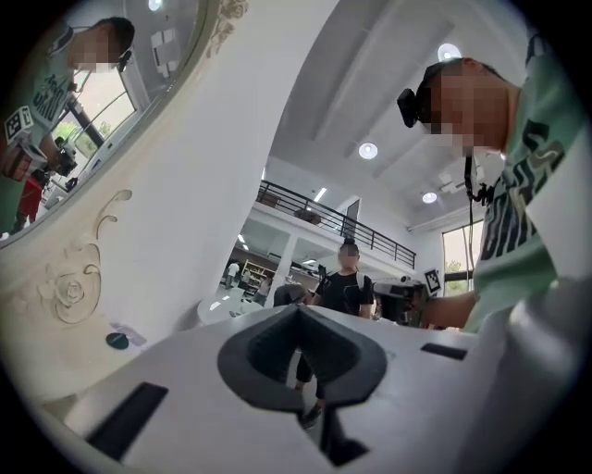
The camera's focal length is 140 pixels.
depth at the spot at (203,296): 1.03 m
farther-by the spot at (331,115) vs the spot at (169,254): 3.37 m
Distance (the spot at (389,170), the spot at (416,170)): 1.09 m
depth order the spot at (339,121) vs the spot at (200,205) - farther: The spot at (339,121)
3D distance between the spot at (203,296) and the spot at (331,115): 5.82 m
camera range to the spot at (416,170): 4.07 m
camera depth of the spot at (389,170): 4.59 m
